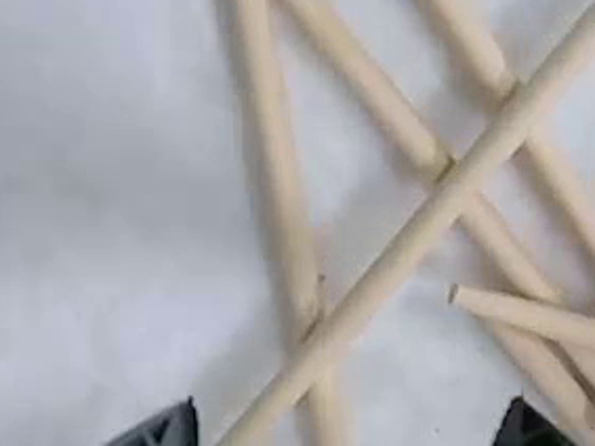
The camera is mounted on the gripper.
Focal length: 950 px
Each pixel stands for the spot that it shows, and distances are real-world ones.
Find the distance between the spot at pixel column 133, row 15 and the spot at pixel column 129, row 129. Answer in a sentence. -> The estimated distance from the spot at pixel column 129, row 129 to the spot at pixel column 133, row 15 is 1.8 centimetres.
From this vantage point, how far off is the spot at pixel column 390, row 377? Answer in a sentence. -> Relative to the camera, the spot at pixel column 390, row 377 sits at a depth of 16.8 centimetres.
What distance separates the spot at pixel column 133, row 15 from the camera? Answer in a sentence. -> The camera depth at the spot at pixel column 133, row 15 is 14.8 centimetres.
Distance of the spot at pixel column 495, row 421 from the lens? Answer in a sentence. -> From where the picture was taken, the spot at pixel column 495, row 421 is about 17.1 centimetres away.
Camera-to-spot at pixel column 320, row 240 range? Answer in a sentence. -> Along the camera's viewing axis, the spot at pixel column 320, row 240 is 16.0 centimetres out.
What distance separates the spot at pixel column 156, row 177 from the camera? Answer in a sentence. -> The spot at pixel column 156, row 177 has a depth from the camera of 15.6 centimetres.
